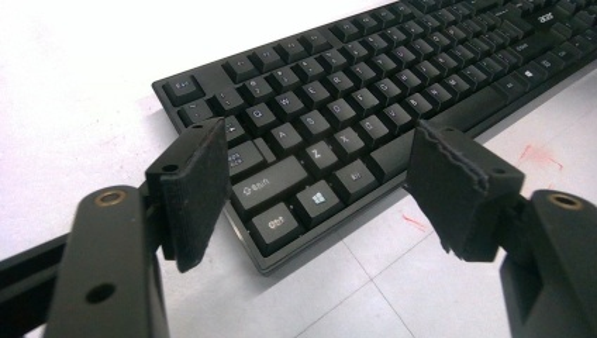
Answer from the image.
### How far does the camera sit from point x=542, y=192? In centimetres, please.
About 7.3 cm from the camera.

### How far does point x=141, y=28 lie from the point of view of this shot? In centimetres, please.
Depth: 22.8 cm.

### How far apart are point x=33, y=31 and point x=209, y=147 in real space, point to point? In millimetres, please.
My estimate is 220 mm.

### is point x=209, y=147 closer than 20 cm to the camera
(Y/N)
Y

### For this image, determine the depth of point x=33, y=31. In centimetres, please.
21.5 cm from the camera.

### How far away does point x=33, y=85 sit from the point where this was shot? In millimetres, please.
189 mm.

